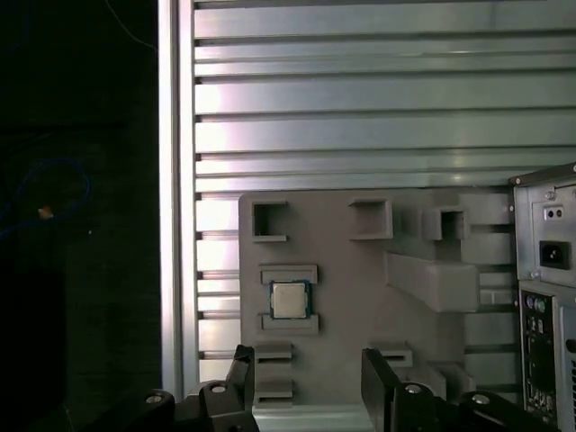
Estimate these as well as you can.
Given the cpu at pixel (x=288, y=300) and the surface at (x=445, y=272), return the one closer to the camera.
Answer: The surface at (x=445, y=272).
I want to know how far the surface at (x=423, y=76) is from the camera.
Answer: About 36.3 cm.
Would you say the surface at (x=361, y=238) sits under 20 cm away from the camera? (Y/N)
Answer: N.
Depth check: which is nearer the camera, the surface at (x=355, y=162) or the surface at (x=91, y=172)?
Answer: The surface at (x=355, y=162).
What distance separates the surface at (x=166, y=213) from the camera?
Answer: About 36.0 cm.
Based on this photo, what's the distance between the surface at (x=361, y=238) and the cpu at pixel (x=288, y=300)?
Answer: About 9.0 cm.
